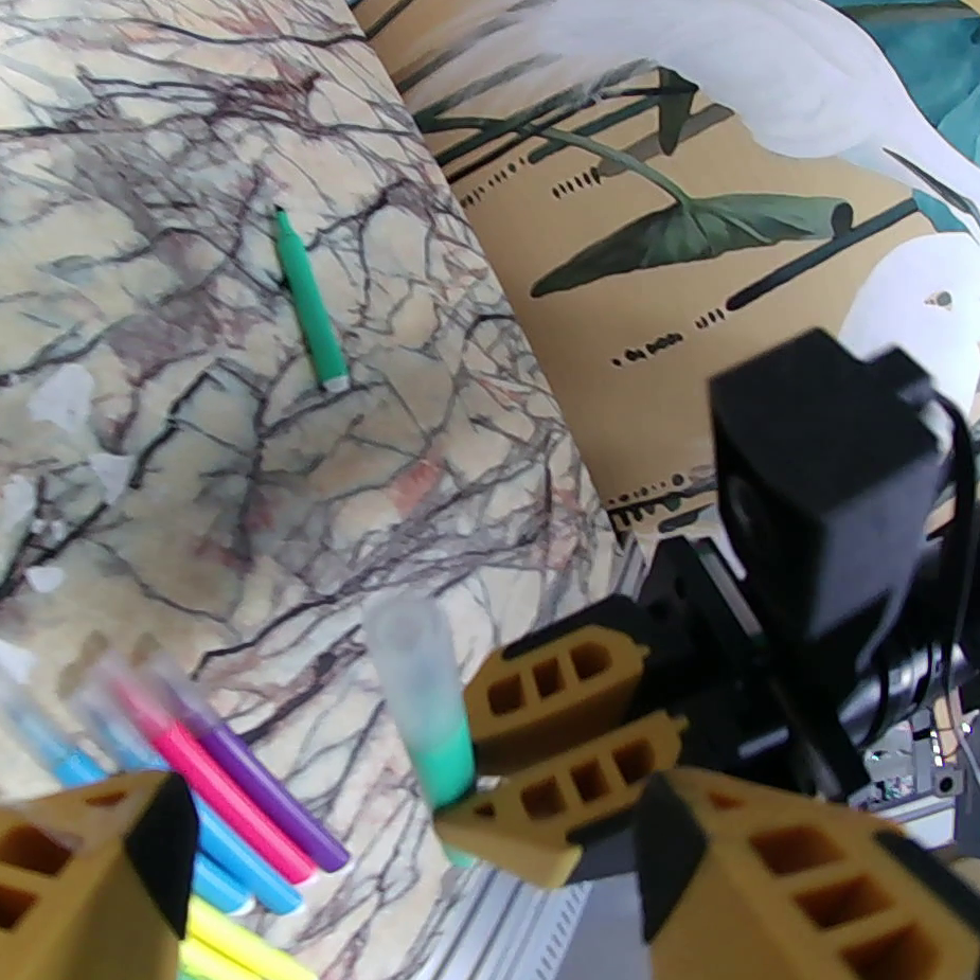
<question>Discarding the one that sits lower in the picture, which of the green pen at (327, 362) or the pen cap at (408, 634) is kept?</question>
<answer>the green pen</answer>
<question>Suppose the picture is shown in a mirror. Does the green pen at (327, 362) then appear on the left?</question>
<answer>no</answer>
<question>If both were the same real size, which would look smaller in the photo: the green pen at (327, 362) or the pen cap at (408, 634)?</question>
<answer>the green pen</answer>
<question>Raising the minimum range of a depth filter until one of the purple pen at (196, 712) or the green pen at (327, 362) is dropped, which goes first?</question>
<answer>the purple pen</answer>
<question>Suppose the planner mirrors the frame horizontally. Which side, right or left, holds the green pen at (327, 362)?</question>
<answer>right</answer>
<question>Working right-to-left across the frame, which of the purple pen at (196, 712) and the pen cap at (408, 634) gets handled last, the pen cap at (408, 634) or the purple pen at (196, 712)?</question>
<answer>the purple pen</answer>
